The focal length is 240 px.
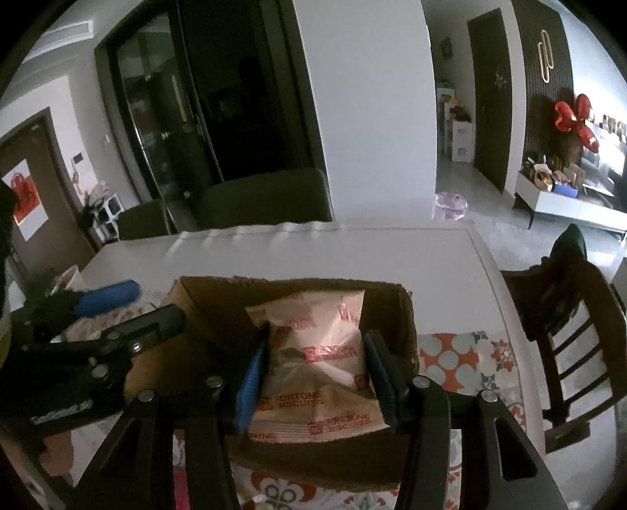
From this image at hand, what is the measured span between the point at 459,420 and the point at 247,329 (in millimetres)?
234

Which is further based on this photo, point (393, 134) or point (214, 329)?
point (393, 134)

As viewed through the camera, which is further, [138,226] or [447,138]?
[447,138]

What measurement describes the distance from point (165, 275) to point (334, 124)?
3.276 feet

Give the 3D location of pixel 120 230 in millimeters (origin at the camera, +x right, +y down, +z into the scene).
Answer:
(-829, -168, 760)

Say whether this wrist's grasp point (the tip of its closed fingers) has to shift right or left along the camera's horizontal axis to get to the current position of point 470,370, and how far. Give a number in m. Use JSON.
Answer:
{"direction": "right", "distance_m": 0.191}

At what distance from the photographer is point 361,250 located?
0.454 m

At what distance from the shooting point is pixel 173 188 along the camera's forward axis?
5.161ft

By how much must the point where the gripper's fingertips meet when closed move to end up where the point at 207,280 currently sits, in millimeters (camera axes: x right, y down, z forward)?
(-107, -26, 88)

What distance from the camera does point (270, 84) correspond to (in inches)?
41.87

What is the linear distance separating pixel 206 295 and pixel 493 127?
3061 mm

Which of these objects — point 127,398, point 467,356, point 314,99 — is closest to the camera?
point 127,398

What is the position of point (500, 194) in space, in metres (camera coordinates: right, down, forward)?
(1.946, -0.807, 1.938)

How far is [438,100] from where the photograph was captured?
8.279 feet

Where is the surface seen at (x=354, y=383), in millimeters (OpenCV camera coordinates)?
(15, 46, 90)

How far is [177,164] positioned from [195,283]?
168.9 centimetres

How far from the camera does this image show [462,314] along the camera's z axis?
0.305 meters

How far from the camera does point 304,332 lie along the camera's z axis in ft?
0.320

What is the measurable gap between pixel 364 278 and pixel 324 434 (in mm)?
328

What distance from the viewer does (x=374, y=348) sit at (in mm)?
96

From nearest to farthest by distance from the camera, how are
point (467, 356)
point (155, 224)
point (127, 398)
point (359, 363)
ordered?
1. point (359, 363)
2. point (127, 398)
3. point (467, 356)
4. point (155, 224)

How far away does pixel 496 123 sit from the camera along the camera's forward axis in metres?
1.710

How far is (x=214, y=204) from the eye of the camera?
61.6 centimetres

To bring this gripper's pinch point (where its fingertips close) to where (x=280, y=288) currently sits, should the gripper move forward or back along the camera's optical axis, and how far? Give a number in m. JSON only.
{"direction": "forward", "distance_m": 0.072}

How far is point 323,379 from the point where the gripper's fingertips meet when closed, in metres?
0.042

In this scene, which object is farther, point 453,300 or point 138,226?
point 138,226

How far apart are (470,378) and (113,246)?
1227 mm
